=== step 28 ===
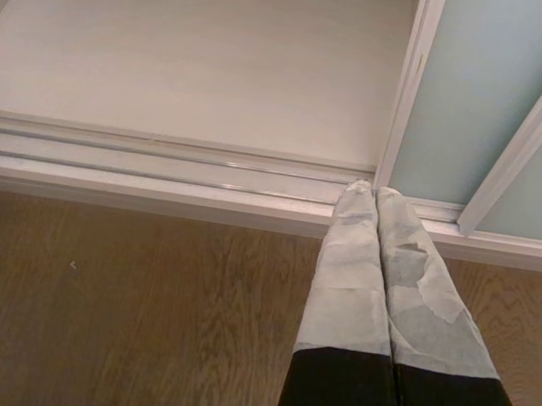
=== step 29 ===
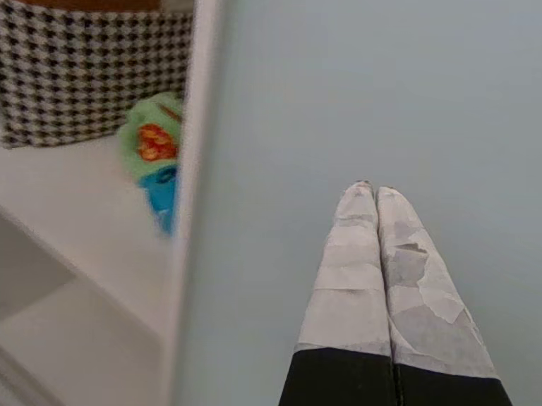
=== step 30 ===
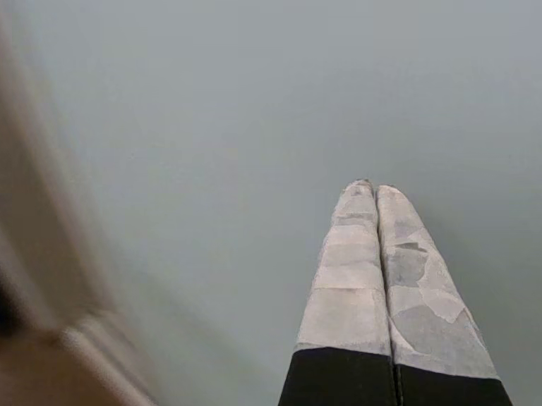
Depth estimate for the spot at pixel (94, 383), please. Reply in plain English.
Seen from the camera, the spot at pixel (94, 383) lies at a depth of 104.3 centimeters.
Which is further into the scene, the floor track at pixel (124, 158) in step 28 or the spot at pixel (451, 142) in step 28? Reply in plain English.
Between the floor track at pixel (124, 158) in step 28 and the spot at pixel (451, 142) in step 28, the more distant from the lens is the floor track at pixel (124, 158) in step 28.
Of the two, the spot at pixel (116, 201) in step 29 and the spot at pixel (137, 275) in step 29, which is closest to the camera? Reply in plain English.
Of the spot at pixel (137, 275) in step 29 and the spot at pixel (116, 201) in step 29, the one nearer the lens is the spot at pixel (137, 275) in step 29.
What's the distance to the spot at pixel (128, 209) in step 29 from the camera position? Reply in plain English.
Seen from the camera, the spot at pixel (128, 209) in step 29 lies at a depth of 70.4 centimeters.
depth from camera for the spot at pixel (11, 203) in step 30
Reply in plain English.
Seen from the camera, the spot at pixel (11, 203) in step 30 lies at a depth of 78.0 centimeters.
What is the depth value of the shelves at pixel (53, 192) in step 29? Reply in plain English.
The shelves at pixel (53, 192) in step 29 sits 69.6 centimeters from the camera.
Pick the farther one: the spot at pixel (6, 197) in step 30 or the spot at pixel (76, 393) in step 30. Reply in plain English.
Of the spot at pixel (6, 197) in step 30 and the spot at pixel (76, 393) in step 30, the one with the larger depth is the spot at pixel (76, 393) in step 30.
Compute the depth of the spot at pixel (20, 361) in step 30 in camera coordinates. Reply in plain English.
The distance from the camera to the spot at pixel (20, 361) in step 30 is 107.7 centimeters.
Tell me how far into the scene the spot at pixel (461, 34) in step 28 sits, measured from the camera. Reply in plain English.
Seen from the camera, the spot at pixel (461, 34) in step 28 lies at a depth of 41.2 centimeters.
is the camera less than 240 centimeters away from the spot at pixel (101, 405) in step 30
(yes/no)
yes
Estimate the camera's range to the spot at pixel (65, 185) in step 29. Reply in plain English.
The spot at pixel (65, 185) in step 29 has a depth from the camera of 71.3 centimeters.
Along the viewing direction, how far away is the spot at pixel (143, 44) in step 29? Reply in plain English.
Along the camera's viewing axis, the spot at pixel (143, 44) in step 29 is 74.6 centimeters out.
